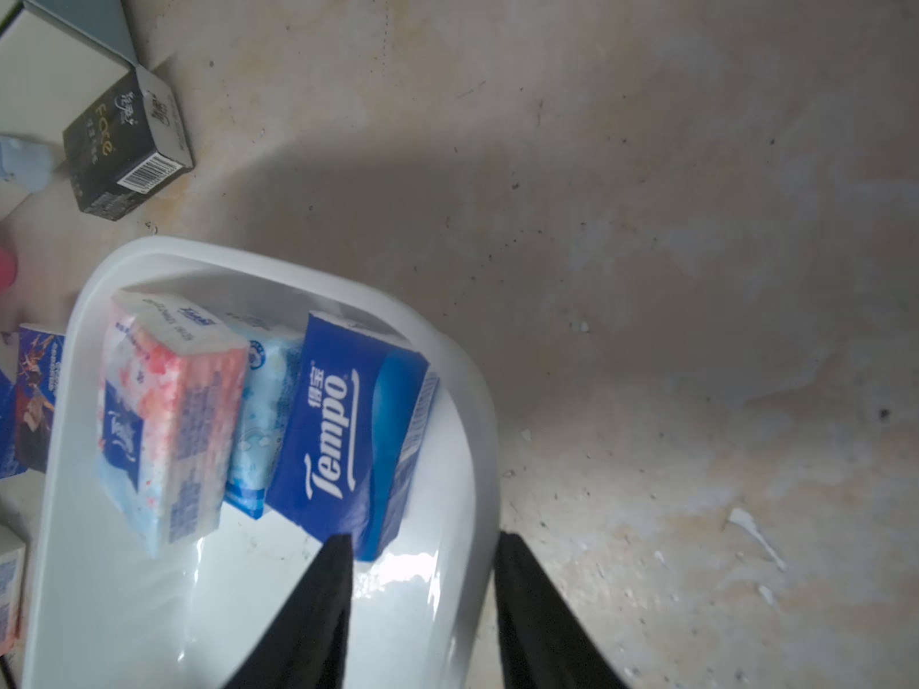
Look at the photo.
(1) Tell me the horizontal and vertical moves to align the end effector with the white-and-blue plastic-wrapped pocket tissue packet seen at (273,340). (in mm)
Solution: left by 43mm, then up by 32mm
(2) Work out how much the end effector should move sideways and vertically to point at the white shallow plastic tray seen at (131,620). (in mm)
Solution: left by 125mm, then down by 97mm
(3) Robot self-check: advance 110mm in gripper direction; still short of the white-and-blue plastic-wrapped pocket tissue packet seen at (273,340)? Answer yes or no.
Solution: no
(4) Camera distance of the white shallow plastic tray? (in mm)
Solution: 174mm
